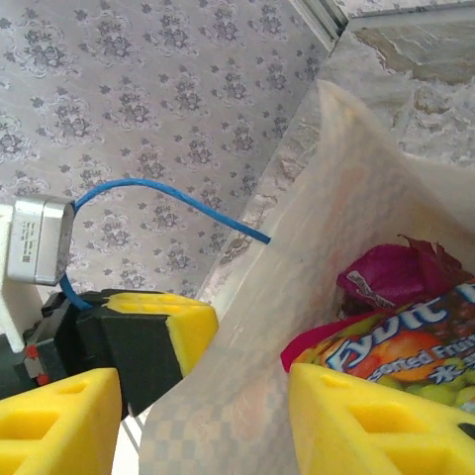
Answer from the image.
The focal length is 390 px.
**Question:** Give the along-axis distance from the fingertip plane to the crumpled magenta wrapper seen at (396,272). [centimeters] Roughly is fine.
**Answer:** 19 cm

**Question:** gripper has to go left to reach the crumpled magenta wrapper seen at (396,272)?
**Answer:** no

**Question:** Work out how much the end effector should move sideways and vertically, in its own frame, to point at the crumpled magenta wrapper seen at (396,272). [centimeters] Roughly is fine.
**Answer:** 15 cm right / 8 cm down

